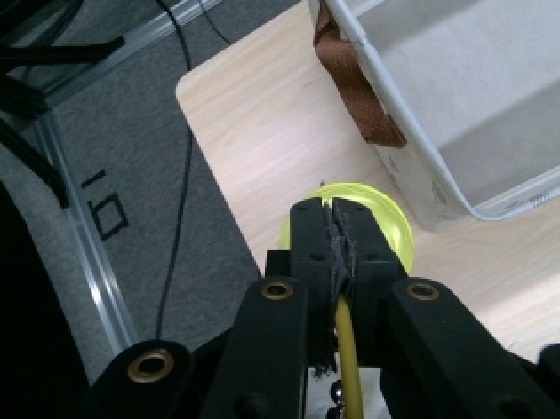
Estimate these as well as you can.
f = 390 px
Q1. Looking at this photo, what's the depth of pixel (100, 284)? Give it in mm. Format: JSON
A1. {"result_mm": 1233}

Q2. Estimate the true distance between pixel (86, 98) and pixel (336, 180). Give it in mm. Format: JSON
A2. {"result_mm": 1182}

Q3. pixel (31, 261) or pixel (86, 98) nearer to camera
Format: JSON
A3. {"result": "pixel (31, 261)"}

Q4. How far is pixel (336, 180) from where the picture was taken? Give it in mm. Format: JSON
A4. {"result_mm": 449}

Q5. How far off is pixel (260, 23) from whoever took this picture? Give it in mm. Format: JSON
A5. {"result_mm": 1187}

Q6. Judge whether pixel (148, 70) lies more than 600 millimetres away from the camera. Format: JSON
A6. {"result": true}

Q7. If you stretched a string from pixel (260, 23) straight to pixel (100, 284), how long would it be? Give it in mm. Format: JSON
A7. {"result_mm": 956}

